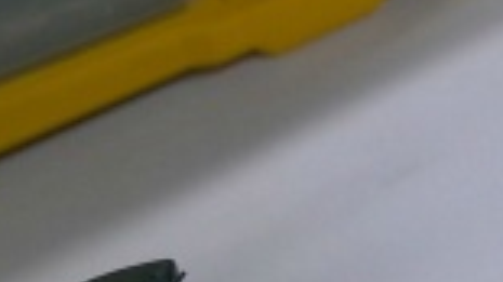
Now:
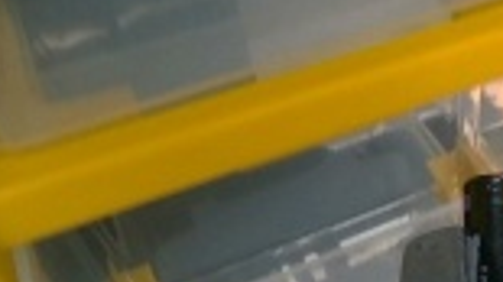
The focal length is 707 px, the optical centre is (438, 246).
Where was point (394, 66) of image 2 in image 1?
out of view
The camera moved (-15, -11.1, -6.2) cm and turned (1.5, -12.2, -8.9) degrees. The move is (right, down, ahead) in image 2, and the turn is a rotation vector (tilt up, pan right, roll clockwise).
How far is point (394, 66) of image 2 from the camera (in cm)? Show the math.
Match in image 1: out of view, so can't triangulate
Estimated depth ≈ 12.7 cm
